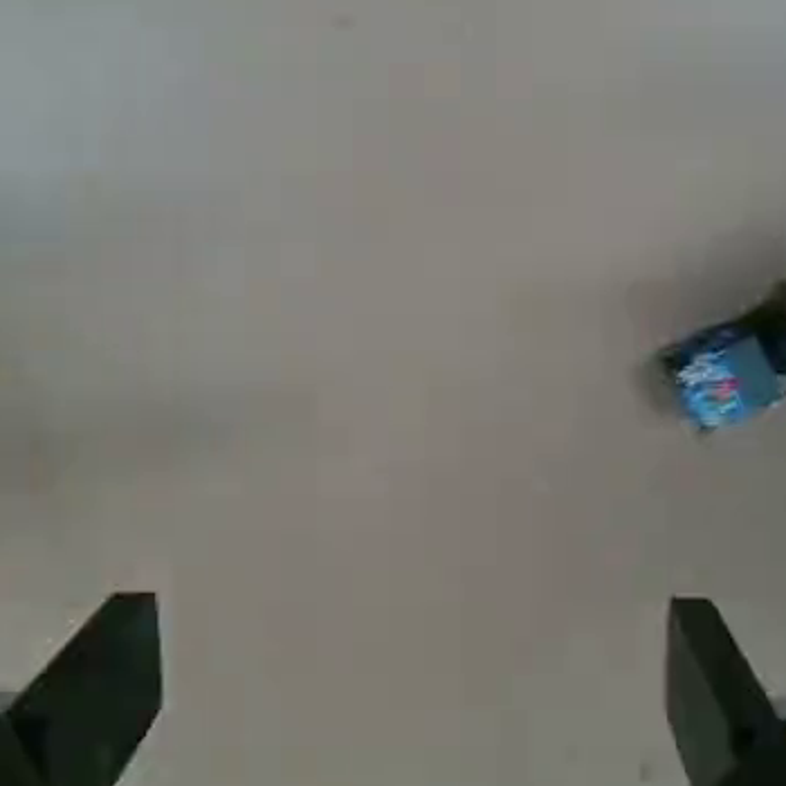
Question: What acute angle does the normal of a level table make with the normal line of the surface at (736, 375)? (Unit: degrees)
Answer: 3 deg.

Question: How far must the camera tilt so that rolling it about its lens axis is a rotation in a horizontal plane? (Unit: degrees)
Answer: 21 deg.

